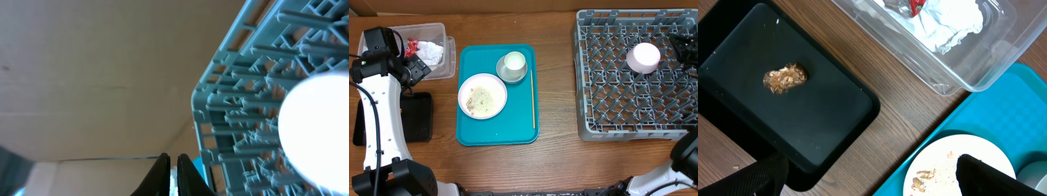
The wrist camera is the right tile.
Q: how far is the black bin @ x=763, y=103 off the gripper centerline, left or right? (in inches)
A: 7.2 inches left
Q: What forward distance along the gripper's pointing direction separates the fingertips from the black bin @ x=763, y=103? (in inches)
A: around 7.4 inches
